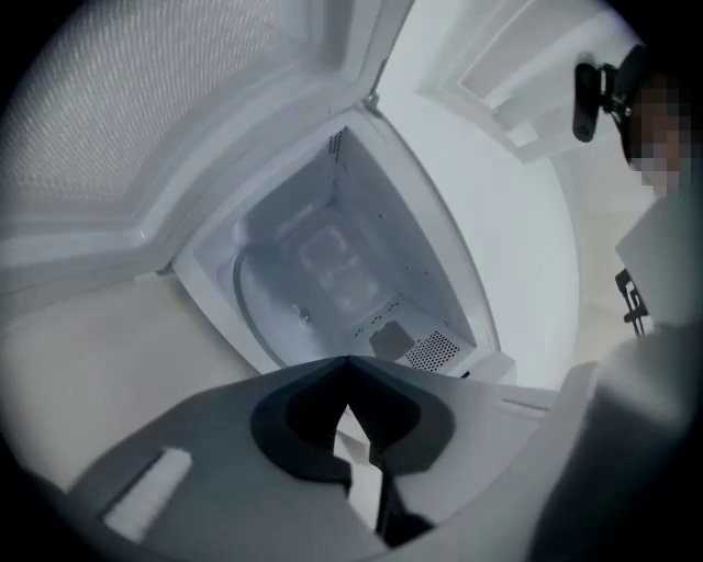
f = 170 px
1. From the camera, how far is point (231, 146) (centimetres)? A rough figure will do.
7 centimetres
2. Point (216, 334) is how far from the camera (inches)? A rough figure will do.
6 inches
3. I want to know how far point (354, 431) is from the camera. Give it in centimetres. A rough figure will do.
17 centimetres
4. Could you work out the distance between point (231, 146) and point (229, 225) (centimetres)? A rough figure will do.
8 centimetres
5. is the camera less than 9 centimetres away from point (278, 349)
nope
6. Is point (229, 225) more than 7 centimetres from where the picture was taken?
yep
